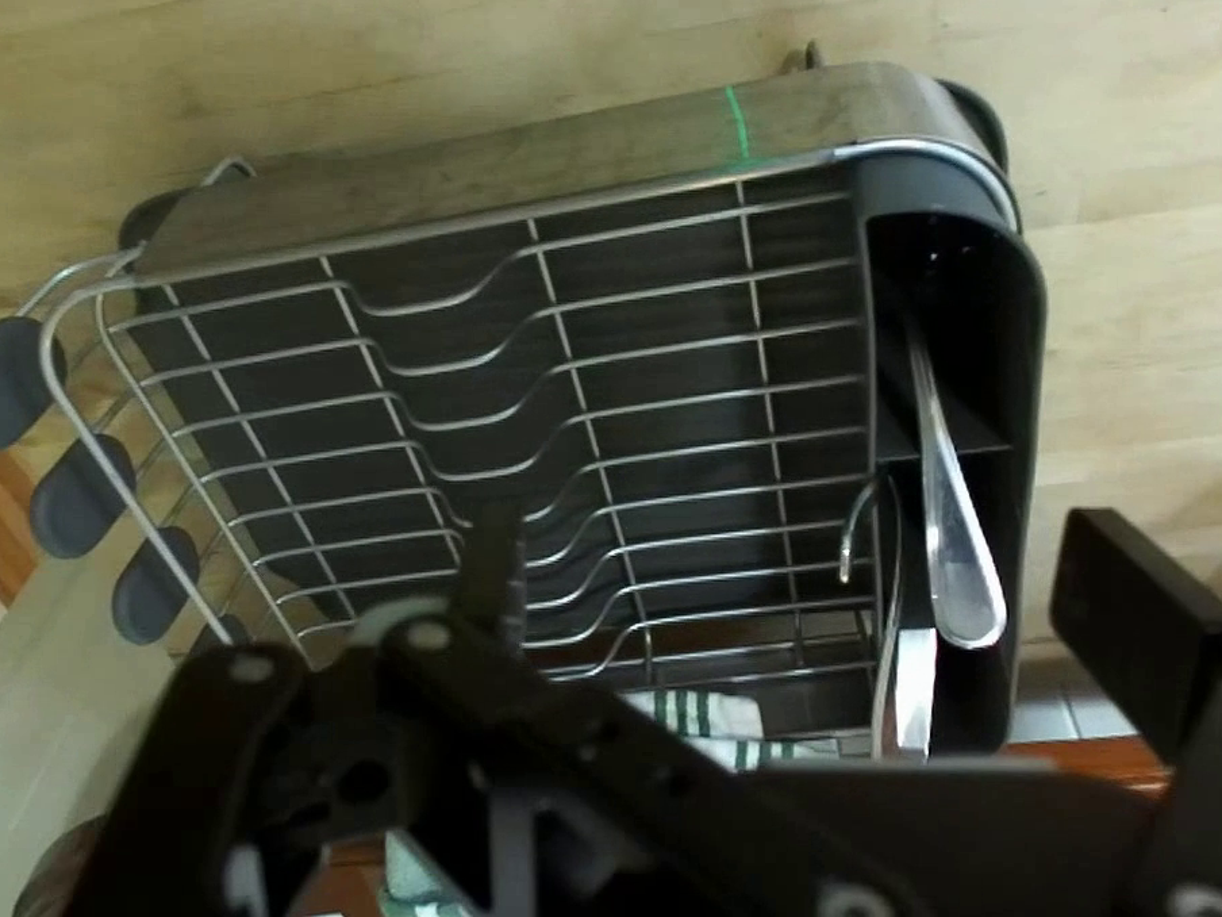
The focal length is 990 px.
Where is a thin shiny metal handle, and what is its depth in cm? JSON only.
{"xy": [967, 597], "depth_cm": 33.6}
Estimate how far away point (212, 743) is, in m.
0.095
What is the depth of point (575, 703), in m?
0.095
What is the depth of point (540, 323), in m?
0.439
